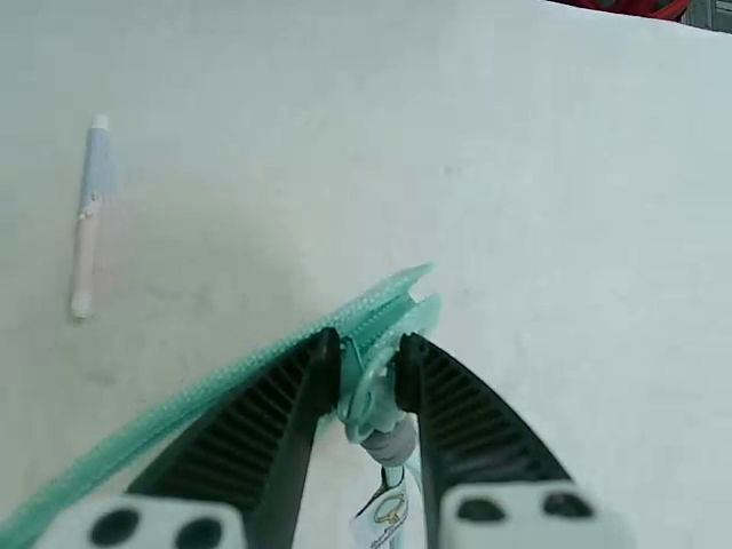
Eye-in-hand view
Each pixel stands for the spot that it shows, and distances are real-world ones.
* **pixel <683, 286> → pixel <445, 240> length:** 15 cm.
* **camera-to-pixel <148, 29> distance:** 34 cm.
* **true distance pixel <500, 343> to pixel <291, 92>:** 21 cm.
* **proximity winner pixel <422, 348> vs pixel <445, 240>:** Pixel <422, 348>.
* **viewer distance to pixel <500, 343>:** 31 cm.
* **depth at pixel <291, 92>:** 33 cm.
